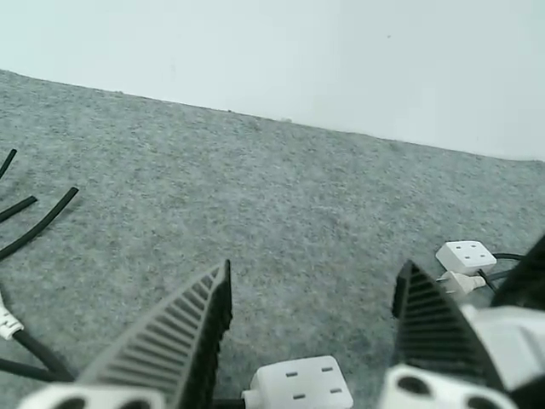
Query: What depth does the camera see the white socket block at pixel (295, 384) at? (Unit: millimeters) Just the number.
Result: 199
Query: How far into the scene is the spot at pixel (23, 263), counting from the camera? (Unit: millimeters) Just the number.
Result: 227
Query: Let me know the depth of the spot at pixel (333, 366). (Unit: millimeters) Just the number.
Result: 212
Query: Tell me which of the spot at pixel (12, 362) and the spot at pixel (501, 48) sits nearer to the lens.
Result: spot at pixel (12, 362)
